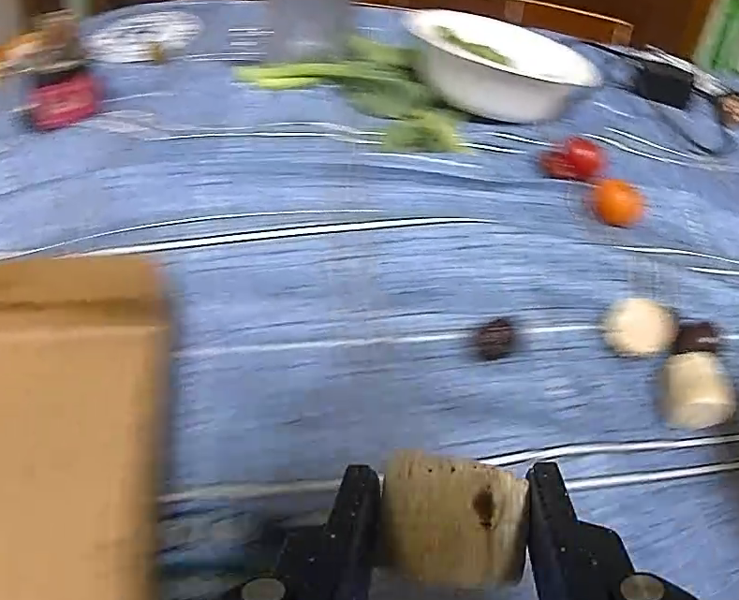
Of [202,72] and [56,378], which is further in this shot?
[202,72]

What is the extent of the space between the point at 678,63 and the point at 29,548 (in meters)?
0.754

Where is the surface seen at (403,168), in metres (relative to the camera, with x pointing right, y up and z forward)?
(0.019, 0.079, 0.339)

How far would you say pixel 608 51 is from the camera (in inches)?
22.67

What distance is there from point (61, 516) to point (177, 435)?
57mm

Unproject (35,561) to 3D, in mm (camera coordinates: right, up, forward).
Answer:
(-123, -89, 165)

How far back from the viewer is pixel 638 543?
0.613 ft

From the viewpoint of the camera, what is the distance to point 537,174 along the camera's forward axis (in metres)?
0.361

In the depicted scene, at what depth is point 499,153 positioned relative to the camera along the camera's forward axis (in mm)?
373

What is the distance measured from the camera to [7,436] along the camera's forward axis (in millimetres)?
200

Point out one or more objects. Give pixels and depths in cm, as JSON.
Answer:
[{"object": "pale peeled chunk", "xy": [455, 519], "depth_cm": 10.1}]

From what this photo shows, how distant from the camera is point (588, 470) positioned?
0.688 ft

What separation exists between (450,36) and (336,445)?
355 millimetres

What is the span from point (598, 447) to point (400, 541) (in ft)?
0.475

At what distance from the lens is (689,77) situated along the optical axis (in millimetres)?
507

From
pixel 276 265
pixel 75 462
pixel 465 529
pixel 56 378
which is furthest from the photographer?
pixel 276 265

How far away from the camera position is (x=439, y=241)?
0.985ft

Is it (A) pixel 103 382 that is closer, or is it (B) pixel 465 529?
(B) pixel 465 529
